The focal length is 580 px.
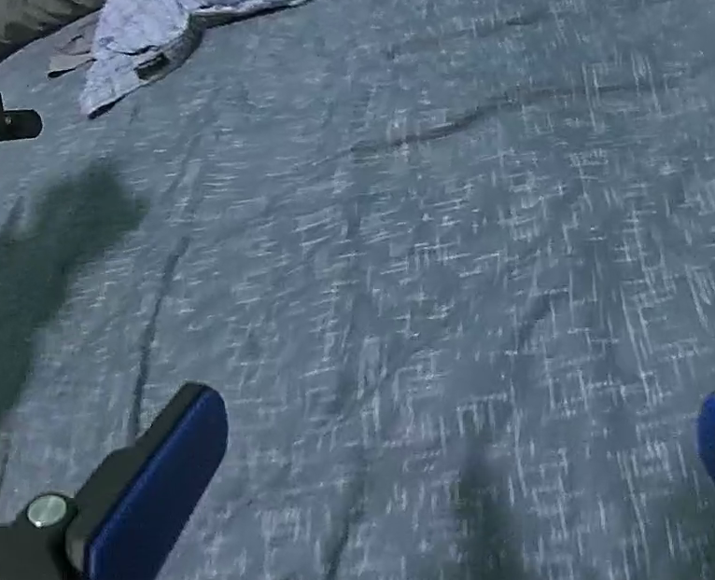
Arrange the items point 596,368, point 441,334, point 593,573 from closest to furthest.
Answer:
point 593,573 → point 596,368 → point 441,334

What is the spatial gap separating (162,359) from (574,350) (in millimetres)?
189

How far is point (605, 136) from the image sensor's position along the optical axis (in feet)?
0.82

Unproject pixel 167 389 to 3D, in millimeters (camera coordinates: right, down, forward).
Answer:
(-90, 47, 260)

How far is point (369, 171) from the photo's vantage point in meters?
0.29

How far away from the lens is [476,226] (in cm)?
24.9

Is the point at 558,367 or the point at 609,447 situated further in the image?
the point at 558,367

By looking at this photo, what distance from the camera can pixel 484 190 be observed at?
25.9 cm

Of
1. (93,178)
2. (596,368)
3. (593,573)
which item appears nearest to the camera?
(593,573)

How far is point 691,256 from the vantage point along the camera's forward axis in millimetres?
201

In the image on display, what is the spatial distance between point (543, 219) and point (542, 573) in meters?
0.15

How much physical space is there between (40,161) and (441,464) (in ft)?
1.41

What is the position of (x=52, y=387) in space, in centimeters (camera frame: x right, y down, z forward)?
(-17.2, 5.7, 28.9)

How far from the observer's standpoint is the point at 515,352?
210 mm

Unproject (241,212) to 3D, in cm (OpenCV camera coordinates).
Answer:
(-6.4, -4.1, 30.9)

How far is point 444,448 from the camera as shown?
201 millimetres

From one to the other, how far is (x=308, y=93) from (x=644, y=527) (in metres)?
0.31

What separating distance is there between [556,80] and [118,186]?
0.29 m

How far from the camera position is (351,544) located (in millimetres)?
194

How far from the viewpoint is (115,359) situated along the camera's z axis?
0.926 feet

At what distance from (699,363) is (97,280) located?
314 mm

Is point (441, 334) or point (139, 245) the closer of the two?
point (441, 334)

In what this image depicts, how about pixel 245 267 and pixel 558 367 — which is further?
pixel 245 267
